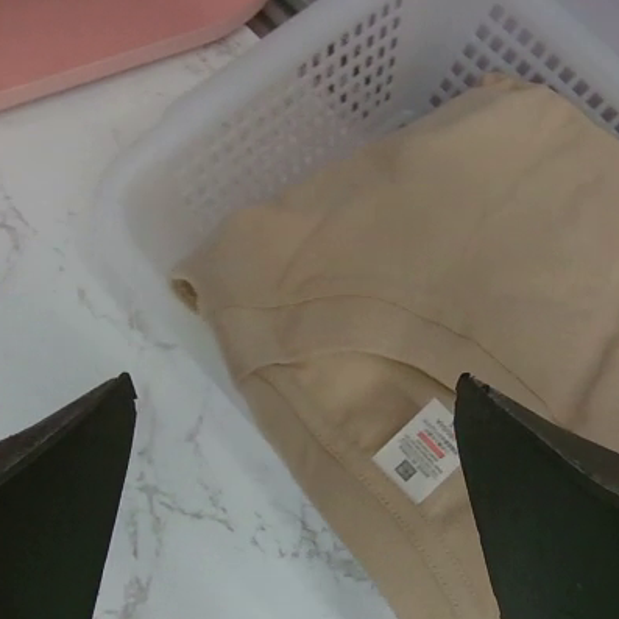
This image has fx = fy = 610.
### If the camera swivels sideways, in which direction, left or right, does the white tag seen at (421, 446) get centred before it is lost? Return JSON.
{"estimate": "right"}

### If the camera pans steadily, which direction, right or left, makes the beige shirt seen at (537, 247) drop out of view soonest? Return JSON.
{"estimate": "left"}

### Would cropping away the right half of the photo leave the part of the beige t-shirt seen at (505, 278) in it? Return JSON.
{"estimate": "no"}

